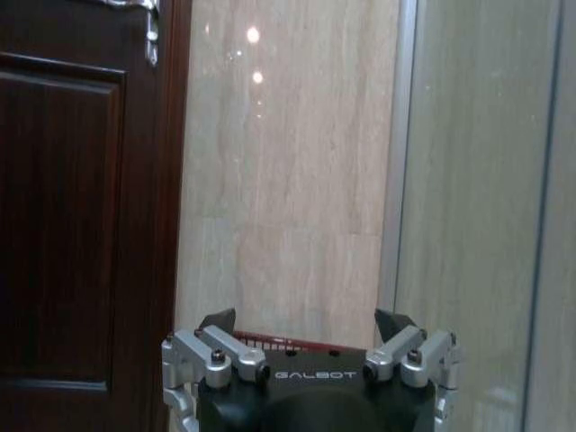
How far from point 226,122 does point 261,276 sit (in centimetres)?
29.3

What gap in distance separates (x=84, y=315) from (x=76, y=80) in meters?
0.473

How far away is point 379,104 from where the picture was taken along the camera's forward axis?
737mm

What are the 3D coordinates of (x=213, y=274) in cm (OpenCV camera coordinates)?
(-19.1, 10.3, 71.0)

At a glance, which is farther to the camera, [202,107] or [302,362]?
[202,107]

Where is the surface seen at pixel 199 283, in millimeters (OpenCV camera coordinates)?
(-226, 119, 708)

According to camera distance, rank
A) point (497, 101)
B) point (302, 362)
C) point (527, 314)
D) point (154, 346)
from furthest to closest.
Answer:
point (154, 346)
point (497, 101)
point (527, 314)
point (302, 362)

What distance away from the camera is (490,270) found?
44.8 centimetres

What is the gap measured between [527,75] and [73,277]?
3.393 feet

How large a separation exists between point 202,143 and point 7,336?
665 millimetres

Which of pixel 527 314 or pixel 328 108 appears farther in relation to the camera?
pixel 328 108

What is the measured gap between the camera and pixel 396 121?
720mm

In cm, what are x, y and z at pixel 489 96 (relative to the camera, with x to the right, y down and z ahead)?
(32.4, -14.9, 48.1)

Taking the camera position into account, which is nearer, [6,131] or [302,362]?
[302,362]

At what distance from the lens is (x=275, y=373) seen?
0.133 metres

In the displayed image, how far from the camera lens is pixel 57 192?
0.774m

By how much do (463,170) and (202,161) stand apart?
1.827ft

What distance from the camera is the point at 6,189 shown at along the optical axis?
76.3cm

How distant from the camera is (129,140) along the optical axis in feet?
2.570

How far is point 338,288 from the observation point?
0.737 meters

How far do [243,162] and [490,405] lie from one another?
0.586 m

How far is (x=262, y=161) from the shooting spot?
71.5cm

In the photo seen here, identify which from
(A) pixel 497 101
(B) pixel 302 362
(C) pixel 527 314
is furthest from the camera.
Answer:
(A) pixel 497 101
